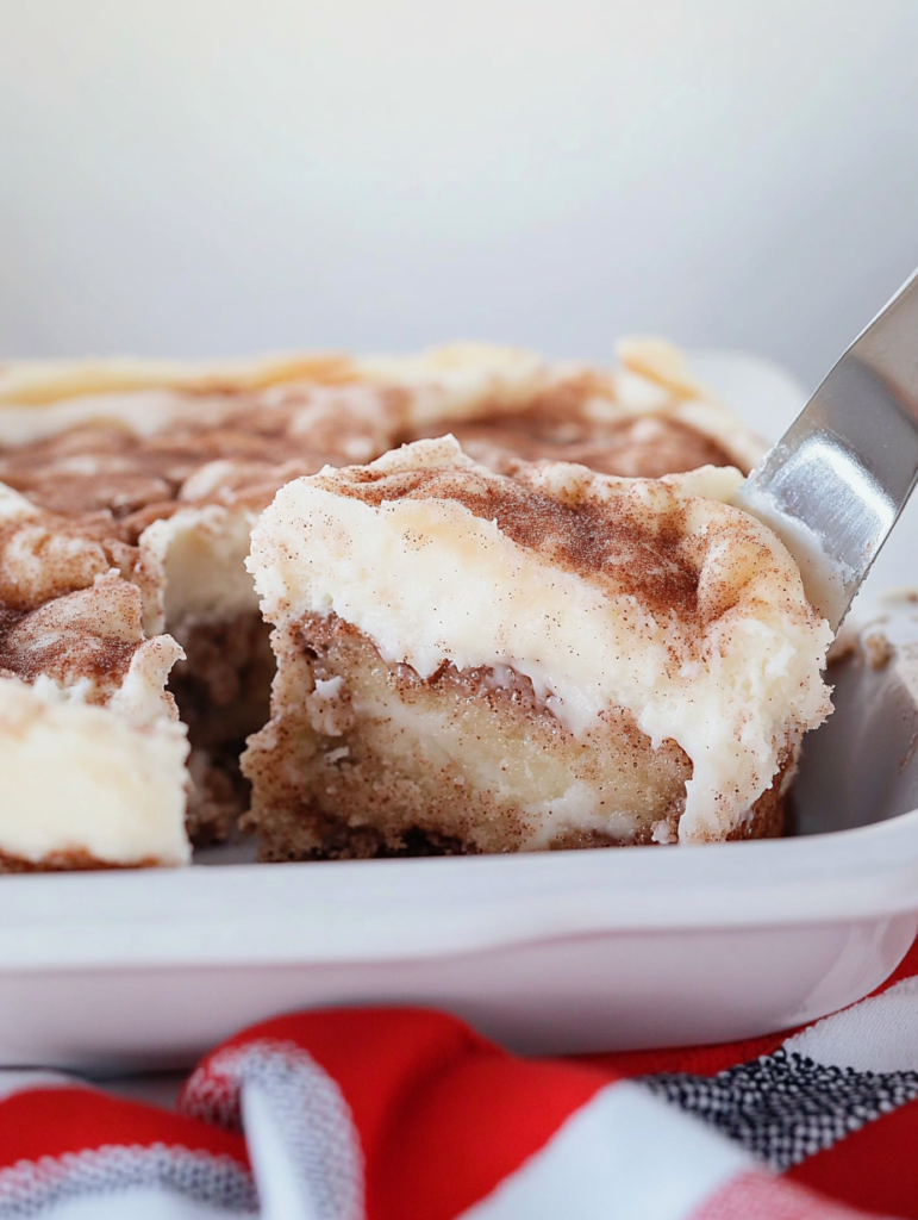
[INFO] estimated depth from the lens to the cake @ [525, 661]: 27cm
